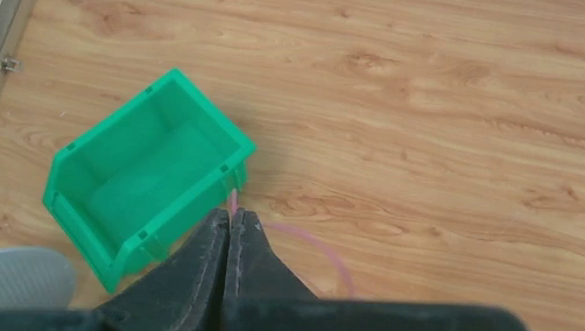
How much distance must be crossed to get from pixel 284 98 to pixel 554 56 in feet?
1.00

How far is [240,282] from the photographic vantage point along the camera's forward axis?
88 millimetres

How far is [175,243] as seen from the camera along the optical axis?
1.518 ft

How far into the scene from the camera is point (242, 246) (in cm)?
10.7

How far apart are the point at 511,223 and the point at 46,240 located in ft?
1.50

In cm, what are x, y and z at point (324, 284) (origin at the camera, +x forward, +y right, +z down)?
(47.2, 2.9, 11.1)

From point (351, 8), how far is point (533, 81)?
0.22 metres

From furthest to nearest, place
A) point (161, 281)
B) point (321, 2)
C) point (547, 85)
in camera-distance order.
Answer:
point (321, 2)
point (547, 85)
point (161, 281)

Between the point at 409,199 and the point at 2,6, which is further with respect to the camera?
the point at 2,6

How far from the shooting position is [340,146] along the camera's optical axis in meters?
0.53

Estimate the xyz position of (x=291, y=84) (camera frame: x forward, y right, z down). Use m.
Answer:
(0.562, -0.002, -0.091)

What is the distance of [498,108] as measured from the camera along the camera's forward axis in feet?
1.82

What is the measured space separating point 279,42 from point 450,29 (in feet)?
0.65

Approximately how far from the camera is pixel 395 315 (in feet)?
0.11

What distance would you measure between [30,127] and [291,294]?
541mm

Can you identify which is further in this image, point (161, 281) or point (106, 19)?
point (106, 19)

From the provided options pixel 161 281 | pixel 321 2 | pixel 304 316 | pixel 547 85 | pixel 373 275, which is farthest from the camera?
pixel 321 2

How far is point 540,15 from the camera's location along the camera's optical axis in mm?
606

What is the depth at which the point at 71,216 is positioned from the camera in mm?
445

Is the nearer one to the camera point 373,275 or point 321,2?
point 373,275

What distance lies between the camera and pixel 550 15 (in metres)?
0.61

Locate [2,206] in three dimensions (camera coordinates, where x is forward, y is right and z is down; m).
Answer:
(0.495, -0.303, 0.043)

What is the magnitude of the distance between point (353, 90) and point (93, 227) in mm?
309
